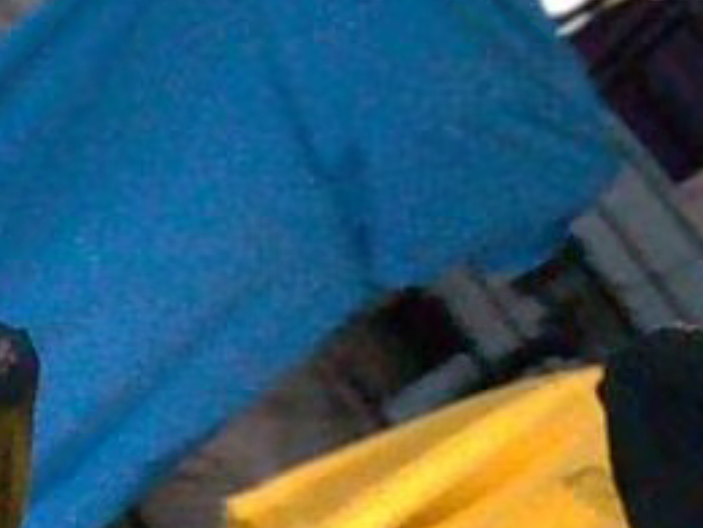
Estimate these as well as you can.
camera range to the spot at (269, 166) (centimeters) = 81
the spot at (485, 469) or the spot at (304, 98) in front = spot at (485, 469)
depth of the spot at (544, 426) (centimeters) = 60
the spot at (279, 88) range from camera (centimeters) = 79
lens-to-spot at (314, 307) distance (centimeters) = 87
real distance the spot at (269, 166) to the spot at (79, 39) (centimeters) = 17
